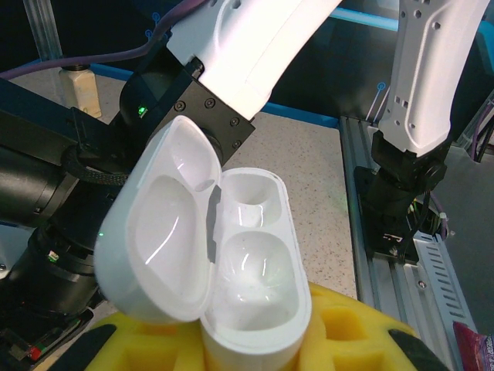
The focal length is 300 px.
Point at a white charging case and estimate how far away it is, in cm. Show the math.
Position in the image: (196, 243)
Opposite edges: (119, 194), (310, 306)
Size in the image = sqrt((310 - 119)**2 + (306 - 194)**2) = 221 px
Real size ~ 4.1 cm
Distance = focal length * real size / size in the image = 300 * 4.1 / 221 = 5.6 cm
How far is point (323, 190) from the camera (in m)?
0.490
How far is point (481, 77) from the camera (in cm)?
59.4
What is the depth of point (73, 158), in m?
0.158
